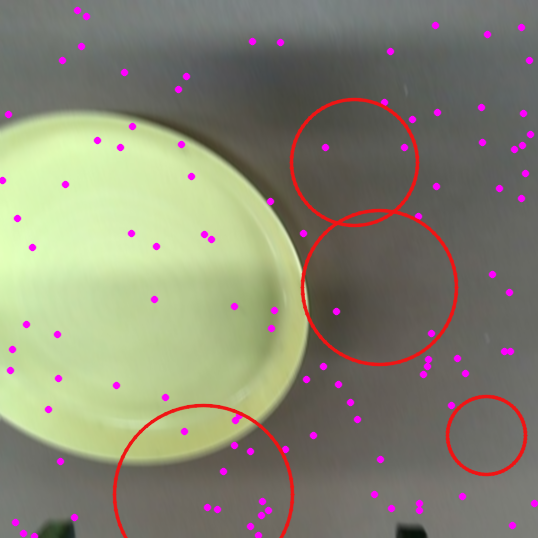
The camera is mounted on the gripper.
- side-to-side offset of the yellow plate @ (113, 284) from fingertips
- Left: 6.9 centimetres
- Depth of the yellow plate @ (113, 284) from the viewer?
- 27.1 centimetres
